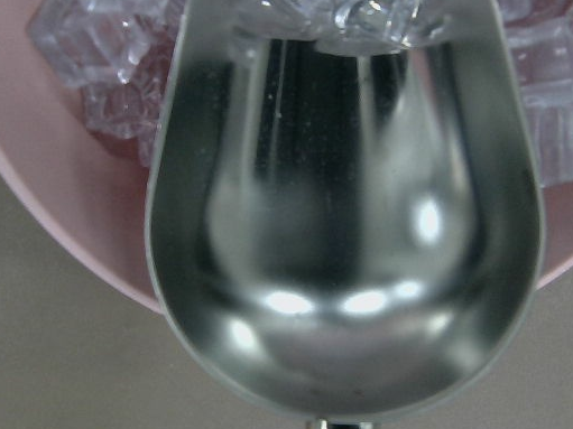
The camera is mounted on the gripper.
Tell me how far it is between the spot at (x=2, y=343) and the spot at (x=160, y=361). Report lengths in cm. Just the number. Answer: 7.2
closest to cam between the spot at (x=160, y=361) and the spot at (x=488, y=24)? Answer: spot at (x=488, y=24)
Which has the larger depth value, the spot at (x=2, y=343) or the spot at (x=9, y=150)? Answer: spot at (x=2, y=343)
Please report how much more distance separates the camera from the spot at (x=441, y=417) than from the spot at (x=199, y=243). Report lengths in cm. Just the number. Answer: 12.4
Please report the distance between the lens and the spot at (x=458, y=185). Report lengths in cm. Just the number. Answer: 14.1
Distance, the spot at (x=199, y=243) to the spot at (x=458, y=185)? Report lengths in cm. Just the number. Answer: 7.2
